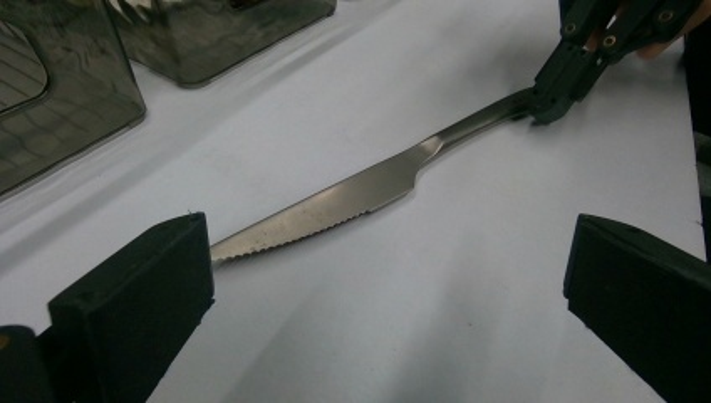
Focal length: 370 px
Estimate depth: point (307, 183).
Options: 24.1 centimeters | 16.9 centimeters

16.9 centimeters

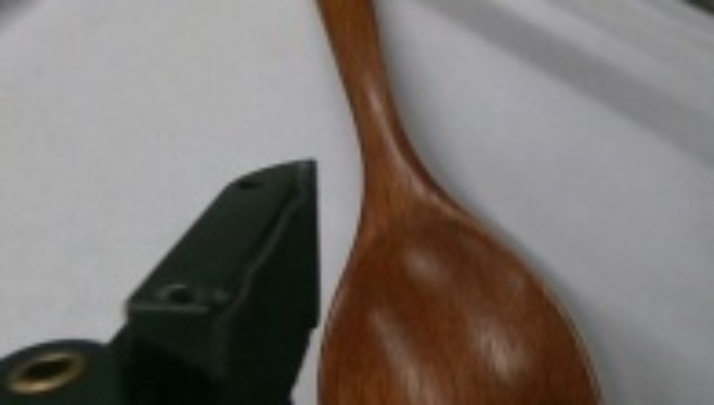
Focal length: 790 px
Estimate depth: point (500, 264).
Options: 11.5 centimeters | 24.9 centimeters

11.5 centimeters

